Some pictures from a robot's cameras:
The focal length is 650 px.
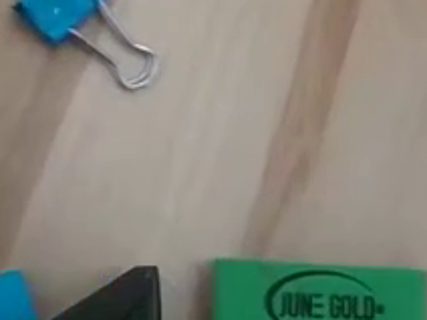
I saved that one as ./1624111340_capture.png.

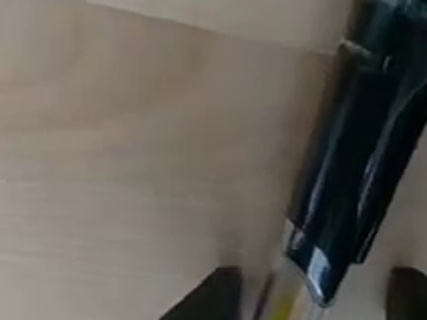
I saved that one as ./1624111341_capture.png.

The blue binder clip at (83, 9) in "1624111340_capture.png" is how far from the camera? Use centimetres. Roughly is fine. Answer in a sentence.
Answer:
The camera is separated from the blue binder clip at (83, 9) in "1624111340_capture.png" by 12 cm.
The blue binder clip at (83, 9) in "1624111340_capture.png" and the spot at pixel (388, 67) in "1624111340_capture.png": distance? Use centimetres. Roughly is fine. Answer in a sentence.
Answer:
The blue binder clip at (83, 9) in "1624111340_capture.png" and the spot at pixel (388, 67) in "1624111340_capture.png" sit about 6 cm from each other.
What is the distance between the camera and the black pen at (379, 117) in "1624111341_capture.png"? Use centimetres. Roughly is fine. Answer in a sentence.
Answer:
The black pen at (379, 117) in "1624111341_capture.png" sits 7 cm from the camera.
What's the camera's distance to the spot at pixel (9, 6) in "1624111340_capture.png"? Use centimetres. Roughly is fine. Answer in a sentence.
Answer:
The spot at pixel (9, 6) in "1624111340_capture.png" appears at a camera distance of 11 cm.
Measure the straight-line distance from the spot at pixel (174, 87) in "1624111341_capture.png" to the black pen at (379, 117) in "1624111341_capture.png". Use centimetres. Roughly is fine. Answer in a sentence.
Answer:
The 3D distance between the spot at pixel (174, 87) in "1624111341_capture.png" and the black pen at (379, 117) in "1624111341_capture.png" comes to 2 cm.
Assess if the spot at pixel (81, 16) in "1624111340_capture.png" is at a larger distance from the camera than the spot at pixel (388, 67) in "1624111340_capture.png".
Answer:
nope
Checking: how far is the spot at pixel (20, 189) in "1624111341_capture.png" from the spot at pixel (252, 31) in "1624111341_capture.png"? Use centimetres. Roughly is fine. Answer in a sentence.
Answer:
The direct distance between the spot at pixel (20, 189) in "1624111341_capture.png" and the spot at pixel (252, 31) in "1624111341_capture.png" works out to 3 cm.
